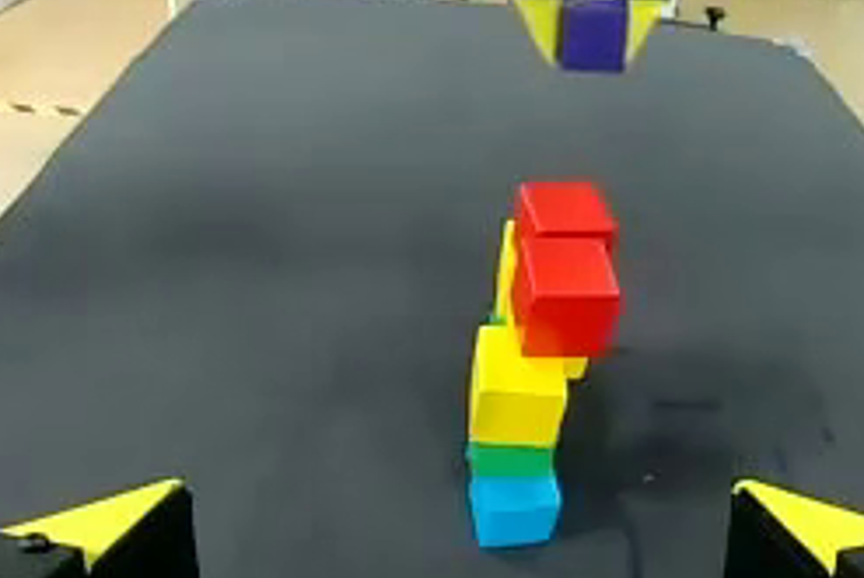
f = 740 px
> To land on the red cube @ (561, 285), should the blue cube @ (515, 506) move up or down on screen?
Up.
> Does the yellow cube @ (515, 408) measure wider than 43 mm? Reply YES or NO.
NO.
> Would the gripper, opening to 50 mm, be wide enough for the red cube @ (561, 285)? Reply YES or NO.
YES.
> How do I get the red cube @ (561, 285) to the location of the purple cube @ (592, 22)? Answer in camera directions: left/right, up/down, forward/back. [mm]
Right: 24 mm / up: 112 mm / forward: 85 mm.
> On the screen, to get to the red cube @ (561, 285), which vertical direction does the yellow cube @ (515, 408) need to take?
Up.
